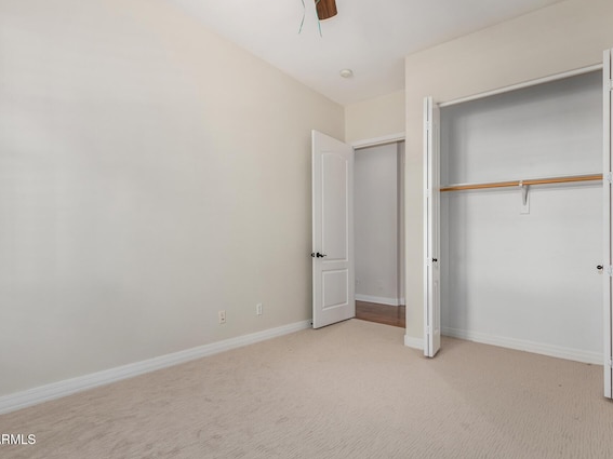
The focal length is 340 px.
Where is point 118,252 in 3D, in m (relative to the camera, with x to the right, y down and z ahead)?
(-1.42, 0.17, 2.57)

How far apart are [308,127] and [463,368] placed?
3.08 m

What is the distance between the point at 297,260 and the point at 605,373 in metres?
2.82

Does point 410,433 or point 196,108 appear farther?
point 196,108

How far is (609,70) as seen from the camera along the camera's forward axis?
87.2 inches

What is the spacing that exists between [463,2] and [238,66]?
2069 mm

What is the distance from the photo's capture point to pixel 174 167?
291cm

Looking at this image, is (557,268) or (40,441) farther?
(557,268)

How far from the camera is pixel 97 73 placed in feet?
8.13

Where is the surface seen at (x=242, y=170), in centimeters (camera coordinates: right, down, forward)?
(-65, -61, 347)

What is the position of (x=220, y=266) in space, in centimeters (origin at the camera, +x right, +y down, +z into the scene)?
(-82, 35, 324)

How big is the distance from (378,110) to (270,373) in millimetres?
3460

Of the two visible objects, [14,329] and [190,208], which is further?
[190,208]

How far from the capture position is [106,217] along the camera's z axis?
251 centimetres

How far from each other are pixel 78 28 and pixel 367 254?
477cm

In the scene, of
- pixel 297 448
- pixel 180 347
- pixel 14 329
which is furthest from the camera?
pixel 180 347

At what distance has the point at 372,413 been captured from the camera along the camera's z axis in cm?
210

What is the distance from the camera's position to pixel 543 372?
2.77 metres

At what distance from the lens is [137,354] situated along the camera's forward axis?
2.66m

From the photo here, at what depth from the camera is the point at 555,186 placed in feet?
10.4

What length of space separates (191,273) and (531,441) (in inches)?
103

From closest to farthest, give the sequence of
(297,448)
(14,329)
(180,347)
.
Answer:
(297,448) < (14,329) < (180,347)

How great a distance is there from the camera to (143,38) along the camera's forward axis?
2708 millimetres
